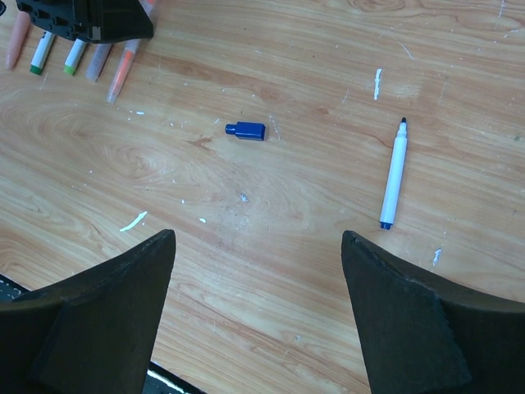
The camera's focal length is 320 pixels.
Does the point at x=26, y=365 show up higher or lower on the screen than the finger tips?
lower
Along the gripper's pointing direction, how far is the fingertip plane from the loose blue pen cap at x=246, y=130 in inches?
5.3 inches
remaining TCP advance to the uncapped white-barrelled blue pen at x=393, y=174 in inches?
3.4 inches
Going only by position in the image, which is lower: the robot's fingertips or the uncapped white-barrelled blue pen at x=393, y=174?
the robot's fingertips
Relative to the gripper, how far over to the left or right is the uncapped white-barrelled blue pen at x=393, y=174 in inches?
4.2 inches right
